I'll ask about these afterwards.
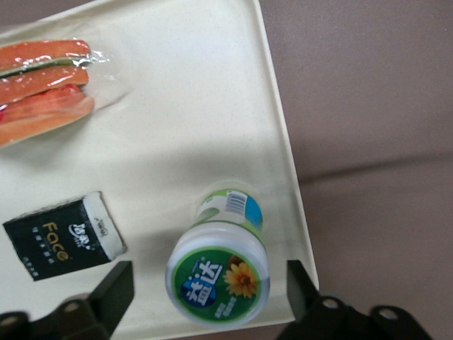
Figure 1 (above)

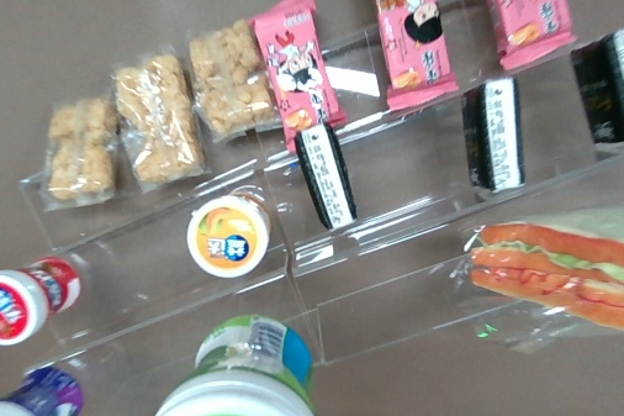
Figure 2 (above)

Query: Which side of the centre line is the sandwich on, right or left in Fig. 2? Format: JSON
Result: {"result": "right"}
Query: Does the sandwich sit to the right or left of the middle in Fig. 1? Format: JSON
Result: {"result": "left"}
